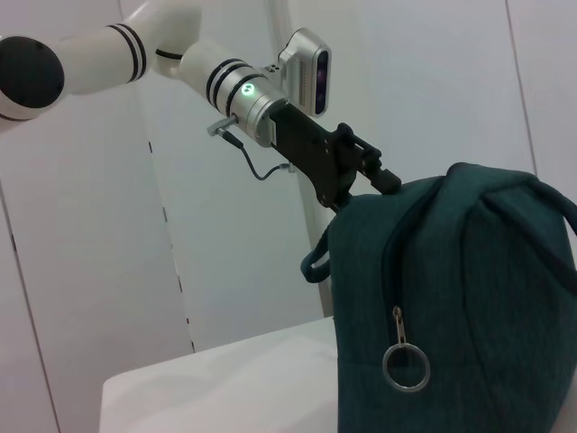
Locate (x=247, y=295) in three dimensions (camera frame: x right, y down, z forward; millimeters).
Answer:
(-122, 201, 1416)

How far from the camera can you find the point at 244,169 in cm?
135.6

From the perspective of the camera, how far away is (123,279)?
139.9 centimetres

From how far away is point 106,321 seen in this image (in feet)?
4.584

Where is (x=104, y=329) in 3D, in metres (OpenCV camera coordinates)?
(-0.483, 0.284, 1.397)

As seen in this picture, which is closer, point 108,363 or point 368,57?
point 368,57

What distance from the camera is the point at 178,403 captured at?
648 millimetres

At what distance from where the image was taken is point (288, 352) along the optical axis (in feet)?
2.456

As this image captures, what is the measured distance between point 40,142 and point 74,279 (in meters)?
0.342

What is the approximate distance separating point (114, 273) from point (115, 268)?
0.047ft

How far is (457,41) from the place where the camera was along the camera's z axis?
734 millimetres

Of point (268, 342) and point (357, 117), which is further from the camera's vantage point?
point (357, 117)

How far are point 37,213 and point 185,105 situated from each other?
0.446 m

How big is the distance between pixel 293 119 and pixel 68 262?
105.0 cm

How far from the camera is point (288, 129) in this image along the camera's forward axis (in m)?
0.503

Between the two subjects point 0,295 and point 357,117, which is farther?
point 0,295

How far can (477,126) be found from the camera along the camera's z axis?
73.3cm
